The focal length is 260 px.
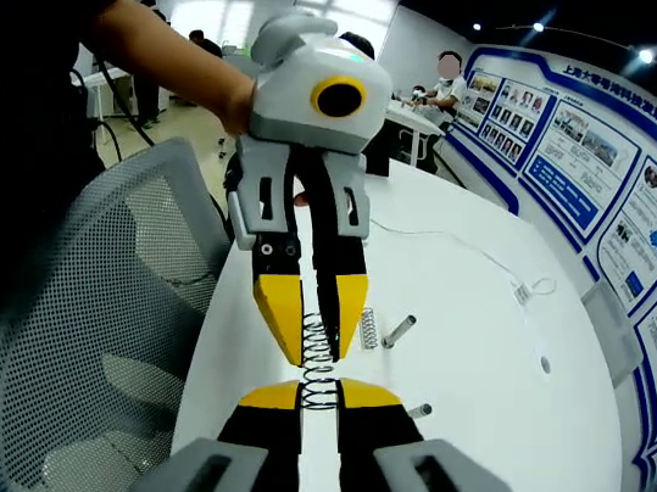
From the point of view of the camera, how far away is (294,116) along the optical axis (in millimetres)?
123

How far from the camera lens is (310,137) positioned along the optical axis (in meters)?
0.14

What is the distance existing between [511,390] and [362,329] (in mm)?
276

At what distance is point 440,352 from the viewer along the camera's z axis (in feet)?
0.99

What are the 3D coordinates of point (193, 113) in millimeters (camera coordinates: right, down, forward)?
(-1808, -1825, 2794)

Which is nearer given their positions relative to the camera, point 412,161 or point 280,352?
point 280,352

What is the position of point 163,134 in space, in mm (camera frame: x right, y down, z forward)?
(-1772, -1247, 2184)

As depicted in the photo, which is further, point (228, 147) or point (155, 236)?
point (228, 147)

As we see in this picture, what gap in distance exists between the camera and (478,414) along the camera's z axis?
0.24m

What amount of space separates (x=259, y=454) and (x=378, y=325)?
0.917ft

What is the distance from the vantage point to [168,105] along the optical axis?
2856mm

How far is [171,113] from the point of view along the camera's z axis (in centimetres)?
269.5

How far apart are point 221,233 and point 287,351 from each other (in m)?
0.25

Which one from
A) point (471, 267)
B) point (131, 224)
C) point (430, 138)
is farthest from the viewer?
point (430, 138)

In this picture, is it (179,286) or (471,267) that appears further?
(471,267)

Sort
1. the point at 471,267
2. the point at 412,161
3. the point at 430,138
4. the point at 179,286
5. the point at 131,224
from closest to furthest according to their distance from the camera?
the point at 131,224, the point at 179,286, the point at 471,267, the point at 412,161, the point at 430,138

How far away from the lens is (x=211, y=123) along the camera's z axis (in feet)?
8.63

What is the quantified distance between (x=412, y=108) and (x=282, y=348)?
3.04m

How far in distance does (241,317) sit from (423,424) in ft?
0.79

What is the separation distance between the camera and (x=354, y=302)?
13.3cm

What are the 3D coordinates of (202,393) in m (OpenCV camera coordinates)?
(-0.117, 0.137, 0.189)

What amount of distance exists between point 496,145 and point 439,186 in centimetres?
288.7

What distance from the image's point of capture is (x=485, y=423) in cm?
23.1
